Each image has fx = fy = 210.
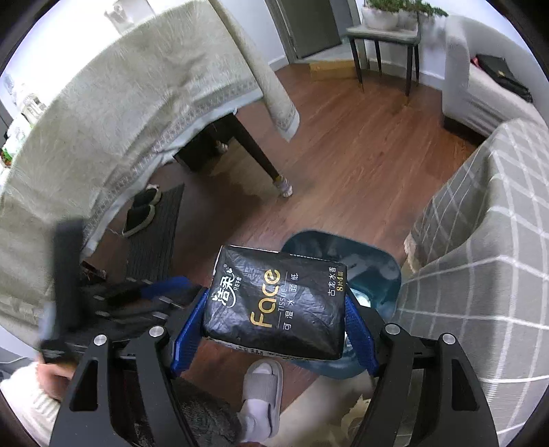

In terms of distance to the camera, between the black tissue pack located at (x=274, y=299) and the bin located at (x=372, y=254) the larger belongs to the bin.
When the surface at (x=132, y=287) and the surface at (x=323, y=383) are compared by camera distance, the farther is the surface at (x=323, y=383).
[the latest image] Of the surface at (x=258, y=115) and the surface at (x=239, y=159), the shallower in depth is the surface at (x=239, y=159).
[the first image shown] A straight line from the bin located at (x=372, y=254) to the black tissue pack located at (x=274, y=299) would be 11.9 inches long.
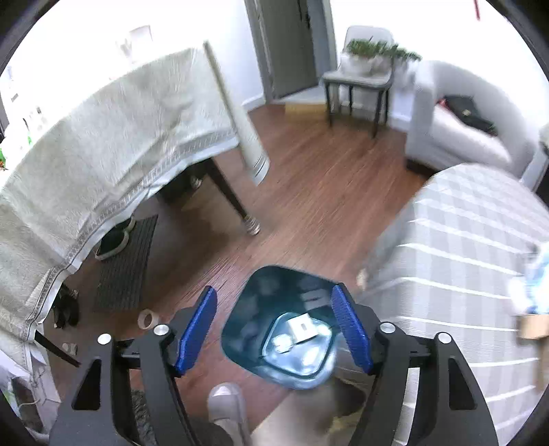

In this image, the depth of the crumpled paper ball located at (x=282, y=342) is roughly 22.6 inches.
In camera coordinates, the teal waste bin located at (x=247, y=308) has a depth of 18.3 inches.
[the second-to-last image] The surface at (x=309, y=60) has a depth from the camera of 62.3 inches.
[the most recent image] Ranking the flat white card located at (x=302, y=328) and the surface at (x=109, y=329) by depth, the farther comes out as the surface at (x=109, y=329).
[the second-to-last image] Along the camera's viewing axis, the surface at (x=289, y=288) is 4.1 inches out.
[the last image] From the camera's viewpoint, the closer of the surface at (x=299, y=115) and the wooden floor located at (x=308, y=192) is the wooden floor located at (x=308, y=192).
